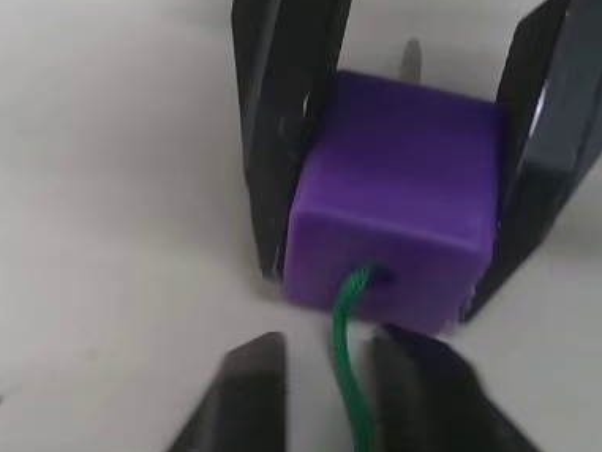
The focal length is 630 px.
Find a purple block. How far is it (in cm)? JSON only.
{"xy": [398, 179], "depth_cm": 9.0}
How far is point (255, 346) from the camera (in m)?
0.089
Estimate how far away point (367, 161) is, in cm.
9.1
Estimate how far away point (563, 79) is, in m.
0.083
